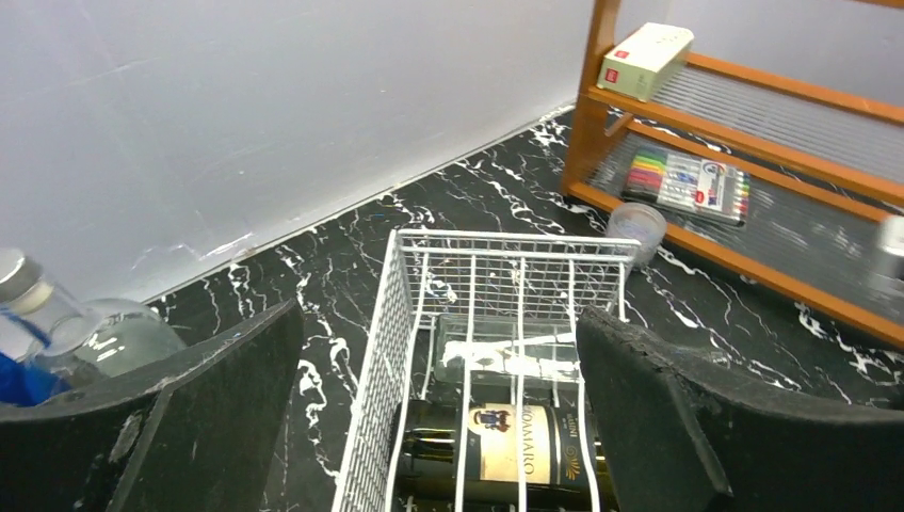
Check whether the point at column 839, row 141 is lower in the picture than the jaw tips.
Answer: No.
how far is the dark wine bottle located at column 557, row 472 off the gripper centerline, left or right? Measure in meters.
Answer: Roughly 0.081 m to the right for the dark wine bottle located at column 557, row 472.
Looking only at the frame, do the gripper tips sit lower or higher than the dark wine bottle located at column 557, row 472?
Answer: In the frame, the gripper tips appear higher than the dark wine bottle located at column 557, row 472.
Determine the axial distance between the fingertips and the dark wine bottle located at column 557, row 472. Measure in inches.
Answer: Looks like 0.4 in.
